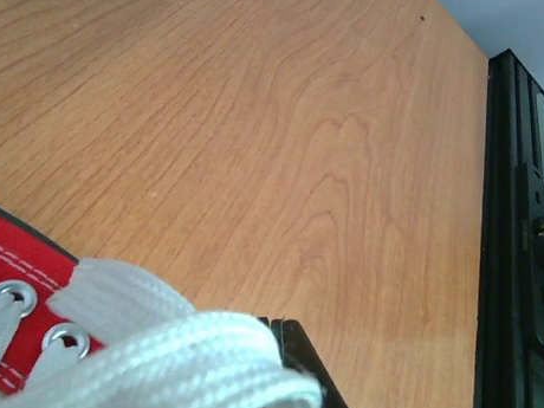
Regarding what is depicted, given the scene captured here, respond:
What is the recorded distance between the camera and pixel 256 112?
0.253 metres

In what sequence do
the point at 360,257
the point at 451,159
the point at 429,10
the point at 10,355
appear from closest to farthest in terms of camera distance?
the point at 10,355 < the point at 360,257 < the point at 451,159 < the point at 429,10

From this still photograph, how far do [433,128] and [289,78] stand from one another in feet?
0.513

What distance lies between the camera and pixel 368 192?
289 mm

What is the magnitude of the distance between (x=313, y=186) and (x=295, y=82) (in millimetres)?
71

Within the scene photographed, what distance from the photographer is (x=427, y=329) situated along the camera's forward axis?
274mm

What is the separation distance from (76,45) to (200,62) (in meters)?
0.065

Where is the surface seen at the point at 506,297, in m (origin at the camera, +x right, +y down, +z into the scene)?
(0.171, 0.068, 0.341)

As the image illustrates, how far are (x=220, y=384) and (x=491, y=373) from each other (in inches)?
11.55

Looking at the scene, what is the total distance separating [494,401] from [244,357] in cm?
28.2

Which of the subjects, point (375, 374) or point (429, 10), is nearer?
point (375, 374)

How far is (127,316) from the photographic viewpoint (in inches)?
3.81

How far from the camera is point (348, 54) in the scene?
1.113 ft

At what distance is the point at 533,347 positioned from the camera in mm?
327

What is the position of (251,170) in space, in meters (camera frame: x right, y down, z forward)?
(-0.011, -0.017, 0.235)

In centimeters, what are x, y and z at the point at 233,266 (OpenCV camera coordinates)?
(-1.7, 2.7, 20.6)

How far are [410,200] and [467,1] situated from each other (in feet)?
1.272

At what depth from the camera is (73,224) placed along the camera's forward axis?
17.0 cm

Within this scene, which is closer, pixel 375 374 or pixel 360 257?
pixel 375 374

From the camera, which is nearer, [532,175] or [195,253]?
[195,253]

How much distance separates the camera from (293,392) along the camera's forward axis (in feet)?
0.220

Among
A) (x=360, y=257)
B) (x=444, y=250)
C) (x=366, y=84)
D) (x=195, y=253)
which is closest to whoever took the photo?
(x=195, y=253)

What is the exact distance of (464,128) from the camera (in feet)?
1.365
